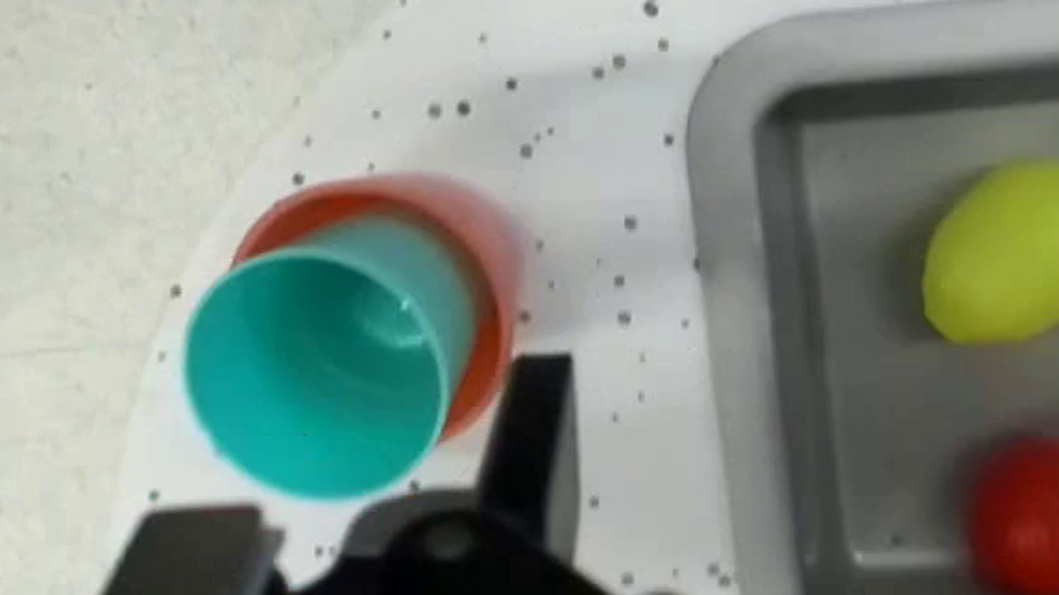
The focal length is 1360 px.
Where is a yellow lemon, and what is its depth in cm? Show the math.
Position in the image: (1017, 265)
Endpoints: (1024, 161), (1024, 339)
Size in the image = 339 - 161 = 178 px
Real size: about 4.5 cm
Depth = focal length * real size / size in the image = 1360 * 4.5 / 178 = 34.4 cm
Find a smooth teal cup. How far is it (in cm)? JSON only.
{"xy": [335, 324], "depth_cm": 29.4}
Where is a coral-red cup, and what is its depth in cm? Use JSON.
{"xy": [433, 200], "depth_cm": 27.2}
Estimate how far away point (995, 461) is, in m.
0.359
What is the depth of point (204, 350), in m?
0.250
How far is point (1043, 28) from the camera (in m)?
0.282
